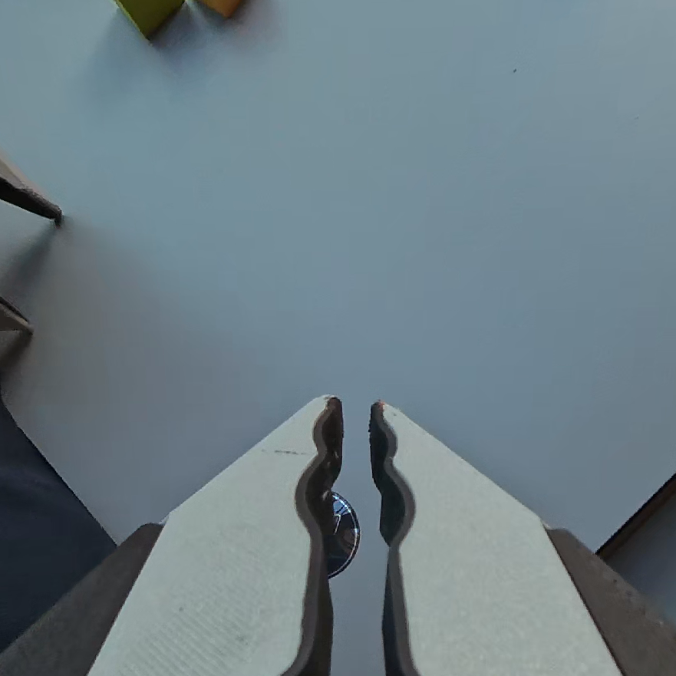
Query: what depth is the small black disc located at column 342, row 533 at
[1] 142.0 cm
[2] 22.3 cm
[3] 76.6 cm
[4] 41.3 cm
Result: 2
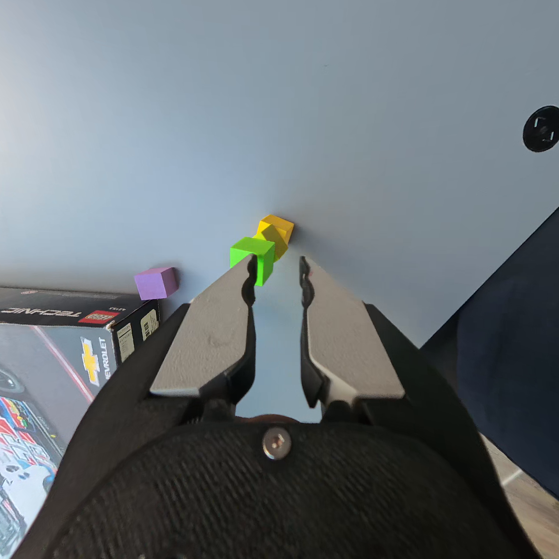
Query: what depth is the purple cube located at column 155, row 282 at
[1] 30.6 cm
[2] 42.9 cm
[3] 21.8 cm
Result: 3
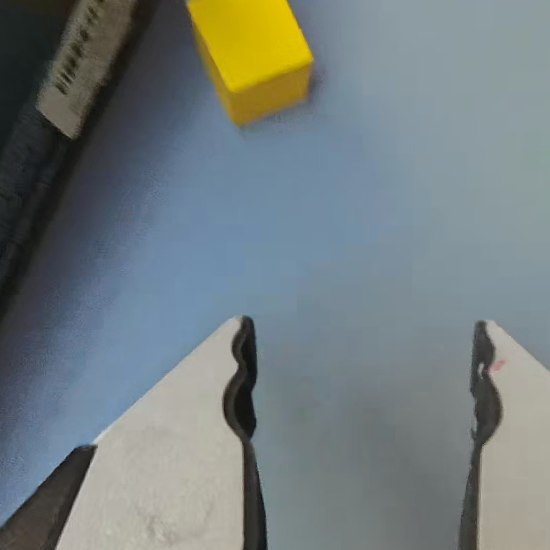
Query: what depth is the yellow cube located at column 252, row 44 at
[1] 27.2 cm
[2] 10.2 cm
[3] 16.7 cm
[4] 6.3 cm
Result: 3
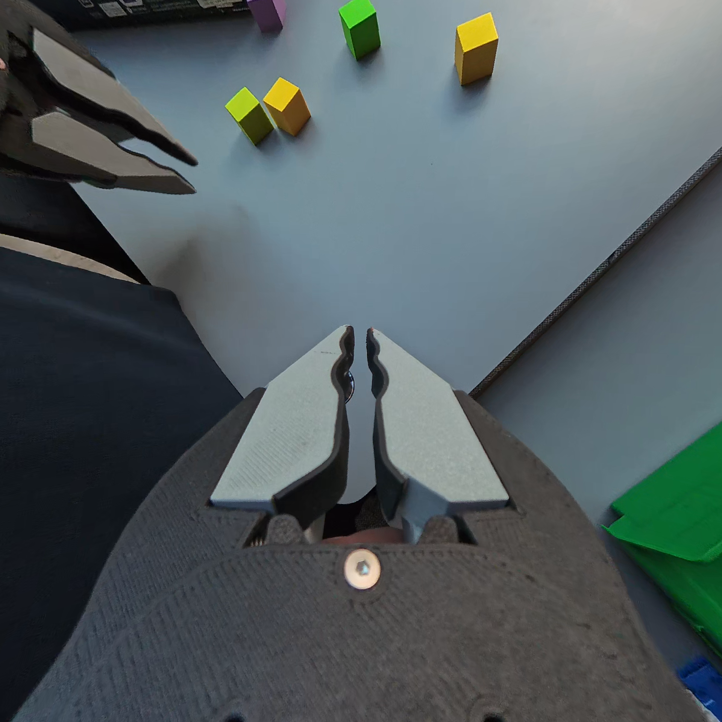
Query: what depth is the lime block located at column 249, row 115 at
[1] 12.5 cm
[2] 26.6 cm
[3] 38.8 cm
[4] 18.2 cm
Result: 2
